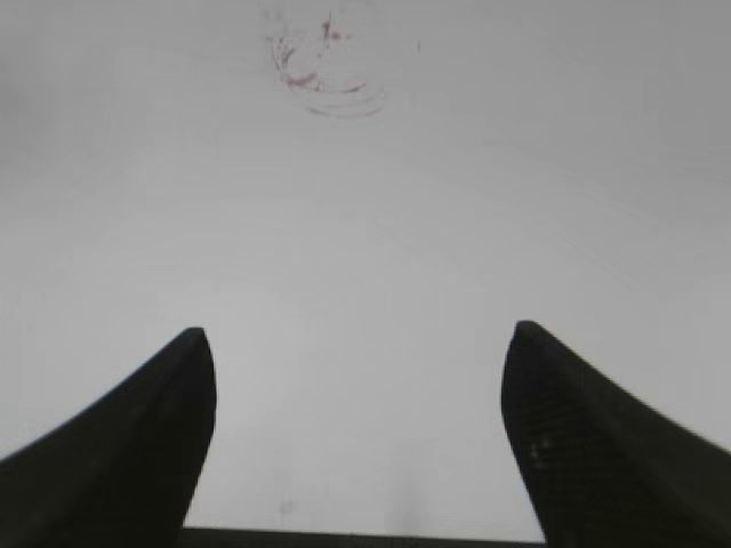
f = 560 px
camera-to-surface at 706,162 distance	0.36 meters.
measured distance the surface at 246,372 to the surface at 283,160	0.13 meters.
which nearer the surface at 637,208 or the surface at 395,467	The surface at 395,467.
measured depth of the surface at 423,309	0.31 meters.
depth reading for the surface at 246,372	0.29 meters.
